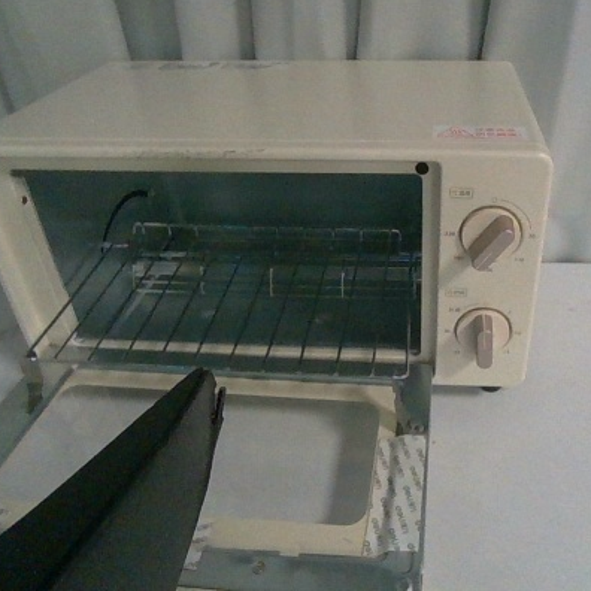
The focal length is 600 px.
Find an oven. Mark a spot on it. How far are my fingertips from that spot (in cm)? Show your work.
Where the fingertips would meet: at (430, 373), depth ≈ 10.0 cm
Oven: at (312, 232), depth ≈ 54.8 cm
Forward = object depth - fingertip depth = 54.8 - 10.0 = 44.8 cm
Right of the fingertips ≈ -7.4 cm
Down from the fingertips ≈ -3.0 cm
Total distance = √(forward² + right² + down²) = √(44.8² + (-7.4)² + (-3.0)²) = 45.5 cm
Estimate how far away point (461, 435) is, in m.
0.418
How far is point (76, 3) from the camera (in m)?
0.479
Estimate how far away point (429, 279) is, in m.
0.375
